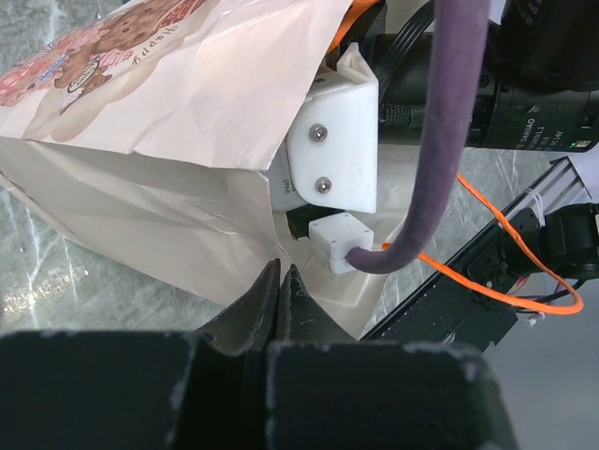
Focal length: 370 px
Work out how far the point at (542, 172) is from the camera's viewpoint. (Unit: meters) Approx. 0.649 m
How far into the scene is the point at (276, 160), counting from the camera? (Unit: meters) Approx. 0.122 m
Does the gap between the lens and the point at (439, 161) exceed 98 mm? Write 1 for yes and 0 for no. 0
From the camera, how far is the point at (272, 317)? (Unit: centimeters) Approx. 9.1 cm
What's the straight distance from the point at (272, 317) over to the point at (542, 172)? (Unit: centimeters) Approx. 72.3 cm
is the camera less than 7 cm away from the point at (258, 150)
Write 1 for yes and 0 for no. 0
